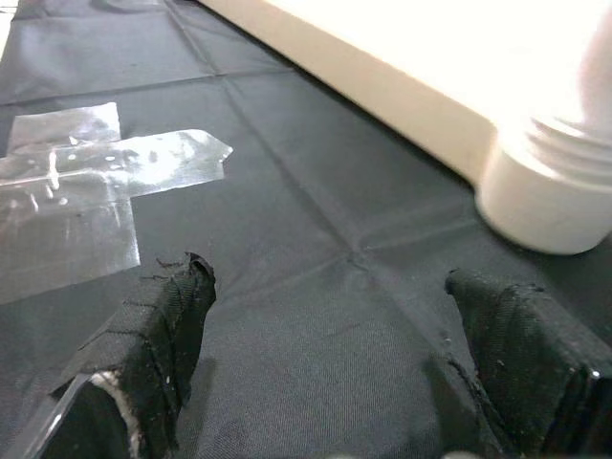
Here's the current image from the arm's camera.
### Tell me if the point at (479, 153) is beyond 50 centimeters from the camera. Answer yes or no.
No.

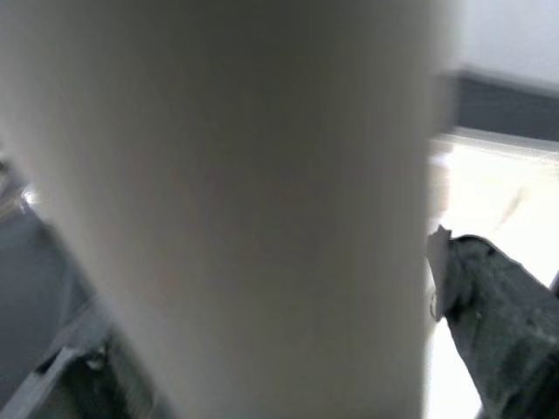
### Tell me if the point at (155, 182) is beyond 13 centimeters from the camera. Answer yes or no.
No.

